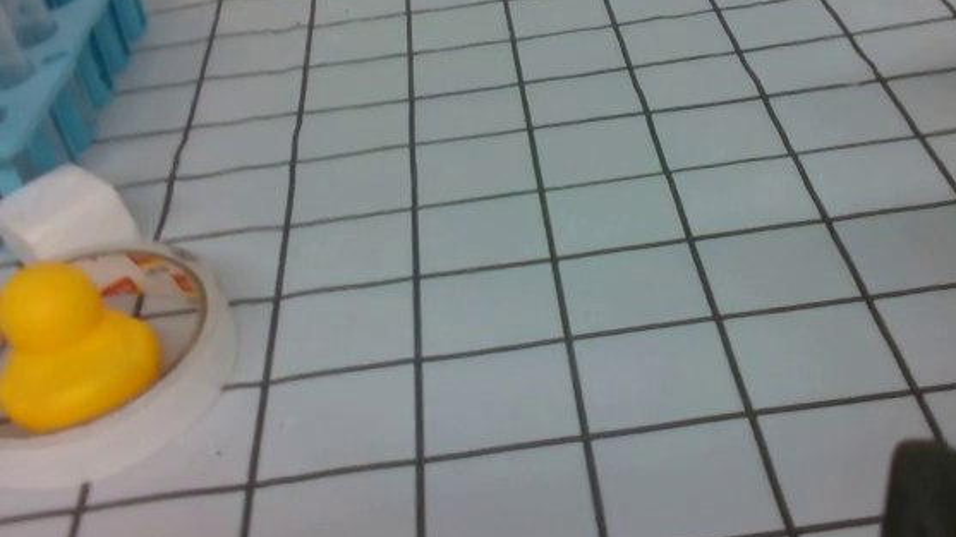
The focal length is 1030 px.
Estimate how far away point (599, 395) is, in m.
0.294
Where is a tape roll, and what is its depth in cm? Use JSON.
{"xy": [74, 455], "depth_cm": 27.5}
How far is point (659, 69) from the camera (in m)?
0.420
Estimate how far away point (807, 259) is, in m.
0.330
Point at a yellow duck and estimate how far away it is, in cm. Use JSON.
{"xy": [81, 359], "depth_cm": 28.8}
